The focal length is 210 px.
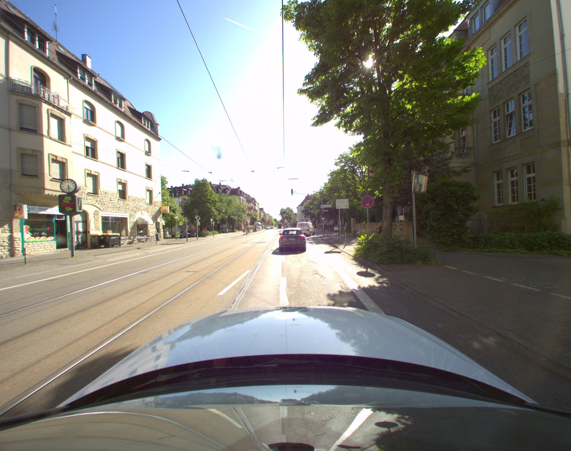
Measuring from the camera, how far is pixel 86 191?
65.5 feet

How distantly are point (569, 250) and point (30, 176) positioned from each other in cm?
2977

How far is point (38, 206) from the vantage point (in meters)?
15.7

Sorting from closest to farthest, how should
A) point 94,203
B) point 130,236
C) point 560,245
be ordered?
point 560,245, point 94,203, point 130,236

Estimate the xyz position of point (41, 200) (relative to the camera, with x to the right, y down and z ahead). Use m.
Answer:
(-18.34, -1.70, 15.81)

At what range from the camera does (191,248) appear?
17.6 metres

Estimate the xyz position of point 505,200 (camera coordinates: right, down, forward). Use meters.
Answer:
(13.36, -1.45, 13.21)

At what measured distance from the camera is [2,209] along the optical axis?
1382 cm

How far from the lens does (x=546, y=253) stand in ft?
26.8

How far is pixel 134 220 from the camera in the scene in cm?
2624

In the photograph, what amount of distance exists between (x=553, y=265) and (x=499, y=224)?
8903 millimetres

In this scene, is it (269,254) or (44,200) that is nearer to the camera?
(269,254)

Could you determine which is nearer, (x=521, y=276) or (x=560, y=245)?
(x=521, y=276)

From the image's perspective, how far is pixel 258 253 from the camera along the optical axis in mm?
11612

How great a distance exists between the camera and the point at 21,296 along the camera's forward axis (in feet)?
17.7

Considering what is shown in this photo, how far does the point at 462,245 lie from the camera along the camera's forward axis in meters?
9.95

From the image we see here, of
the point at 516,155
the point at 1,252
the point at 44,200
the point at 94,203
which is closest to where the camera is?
the point at 516,155

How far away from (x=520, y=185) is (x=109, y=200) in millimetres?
33924

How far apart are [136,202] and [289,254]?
24.9m

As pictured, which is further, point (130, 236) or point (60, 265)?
point (130, 236)

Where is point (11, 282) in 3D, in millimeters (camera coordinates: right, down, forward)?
(-9886, 2047, 7596)

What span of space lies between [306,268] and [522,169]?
14.4 m

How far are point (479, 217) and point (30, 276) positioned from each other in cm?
2475
